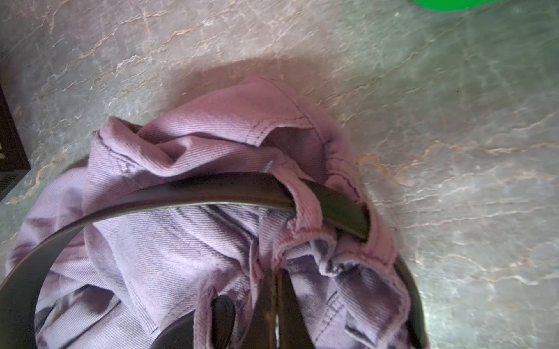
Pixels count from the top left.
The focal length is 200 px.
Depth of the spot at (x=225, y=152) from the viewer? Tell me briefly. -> Somewhere near 12.0 centimeters.
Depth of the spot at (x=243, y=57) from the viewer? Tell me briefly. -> Somewhere near 18.3 centimeters.
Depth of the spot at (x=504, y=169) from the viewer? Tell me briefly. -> Somewhere near 12.9 centimeters.
